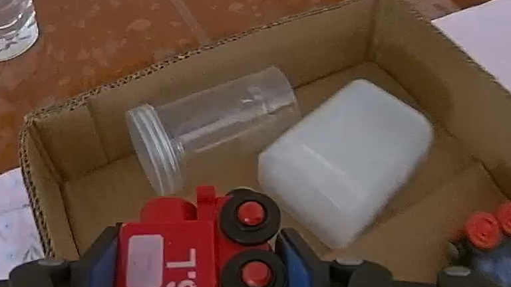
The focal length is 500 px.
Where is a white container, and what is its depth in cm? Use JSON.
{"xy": [342, 162], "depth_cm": 24.3}
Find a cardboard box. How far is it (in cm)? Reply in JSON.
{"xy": [490, 153], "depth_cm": 26.5}
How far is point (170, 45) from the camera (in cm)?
39.8
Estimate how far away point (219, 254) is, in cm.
13.6
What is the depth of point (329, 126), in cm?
25.8
